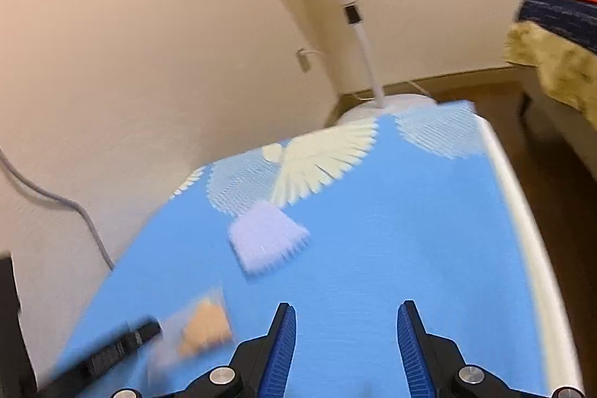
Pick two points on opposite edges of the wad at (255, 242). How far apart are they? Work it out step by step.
Actual size ≈ 6.2 cm
Opposite edges: (236, 256), (289, 218)
Size in pixels = √((289 − 236)² + (256 − 218)²) = 65 px
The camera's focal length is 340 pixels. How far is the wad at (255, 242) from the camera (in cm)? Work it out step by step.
Distance from the camera = focal length × actual size / size in pixels = 340 × 6.2 / 65 = 32.4 cm
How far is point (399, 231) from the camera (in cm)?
26.8
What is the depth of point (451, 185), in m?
0.285
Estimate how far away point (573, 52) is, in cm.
44.5
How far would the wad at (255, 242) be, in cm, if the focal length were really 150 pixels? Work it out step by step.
Distance from the camera = focal length × actual size / size in pixels = 150 × 6.2 / 65 = 14.3 cm
